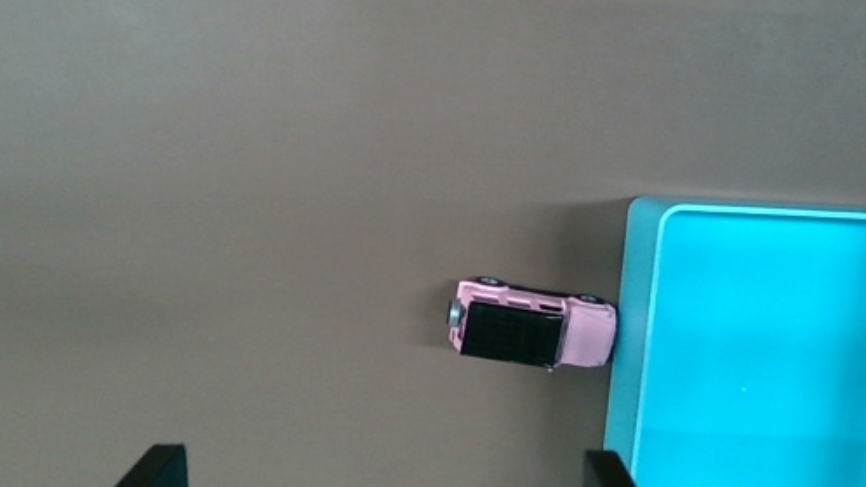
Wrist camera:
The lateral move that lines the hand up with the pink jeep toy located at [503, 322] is 2.5in right.
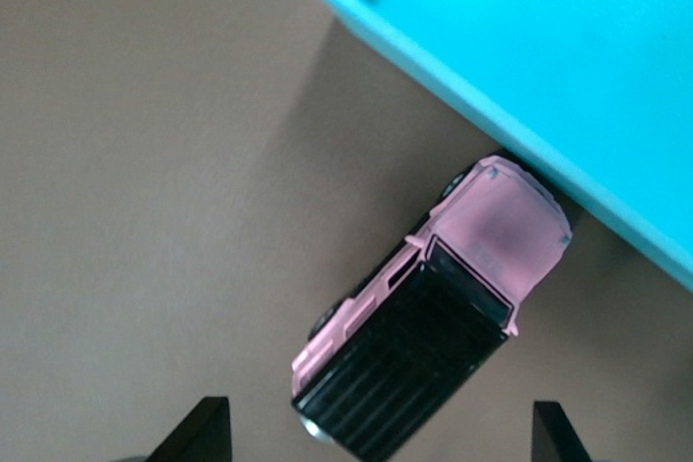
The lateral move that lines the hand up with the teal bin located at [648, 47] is 4.3in right.
